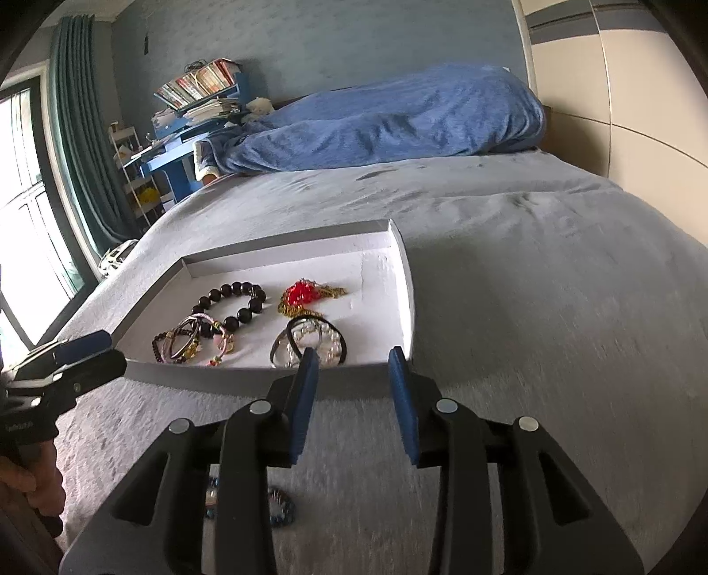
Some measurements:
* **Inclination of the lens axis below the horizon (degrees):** 35°
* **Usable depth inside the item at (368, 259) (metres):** 0.03 meters
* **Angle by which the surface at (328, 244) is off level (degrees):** 80°
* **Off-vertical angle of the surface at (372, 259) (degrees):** 88°
